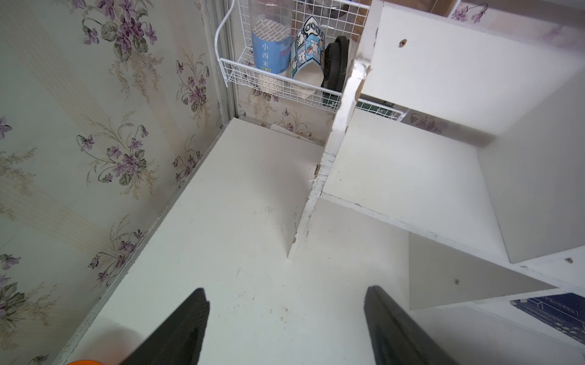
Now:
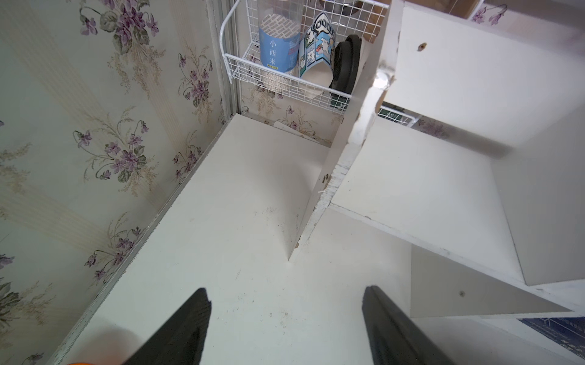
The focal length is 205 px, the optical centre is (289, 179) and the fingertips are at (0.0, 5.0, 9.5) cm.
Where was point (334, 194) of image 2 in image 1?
[325, 182]
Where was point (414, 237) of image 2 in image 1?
[402, 222]
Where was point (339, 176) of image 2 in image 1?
[327, 164]
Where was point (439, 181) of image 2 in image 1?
[428, 170]
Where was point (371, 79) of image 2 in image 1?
[350, 71]
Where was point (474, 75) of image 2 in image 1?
[453, 68]
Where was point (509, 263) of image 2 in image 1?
[494, 243]
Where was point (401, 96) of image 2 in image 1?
[387, 90]
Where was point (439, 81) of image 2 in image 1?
[421, 75]
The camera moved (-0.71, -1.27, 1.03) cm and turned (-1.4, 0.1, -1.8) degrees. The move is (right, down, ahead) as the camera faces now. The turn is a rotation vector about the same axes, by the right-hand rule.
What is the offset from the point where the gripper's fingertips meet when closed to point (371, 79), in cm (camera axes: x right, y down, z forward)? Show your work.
Match in image 1: (350, 71)
Lens distortion: small
Without the rotation = (350, 71) rotated by (1.4, -0.1, 1.8) degrees = (354, 67)
Parallax in x = 354 − 371 = -17 px
Pixels from centre = 354 − 289 = 65 px
Depth = (focal length × move right − pixels from centre × move ahead) / parallax = (205 × (-0.71) − 65 × 1.03) / (-17) = (-145.55 − 66.95) / (-17) = -212.5 / (-17) = 12.5 cm
Right of the camera ≈ 5.0 cm
Down from the camera ≈ -5.7 cm
Offset = (right, down, depth) − fingertips = (5.0, -5.7, 12.5) − (0.0, 5.0, 9.5) = (5.0, -10.7, 3.0) cm
If I closed now, would that point be between the fingertips? no
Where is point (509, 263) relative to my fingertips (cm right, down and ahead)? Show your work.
Match in image 1: (494, 243)
Lens distortion: small
Without the rotation = (494, 243) rotated by (1.4, -0.1, 1.8) degrees = (490, 244)
Parallax in x = 490 − 509 = -19 px
Pixels from centre = 490 − 289 = 201 px
Depth = (focal length × move right − pixels from centre × move ahead) / parallax = (205 × (-0.71) − 201 × 1.03) / (-19) = (-145.55 − 207.03) / (-19) = -352.58 / (-19) = 18.6 cm
Right of the camera ≈ 20.1 cm
Down from the camera ≈ 7.1 cm
Offset = (right, down, depth) − fingertips = (20.1, 7.1, 18.6) − (0.0, 5.0, 9.5) = (20.1, 2.1, 9.1) cm
If I closed now, would that point be between the fingertips? no
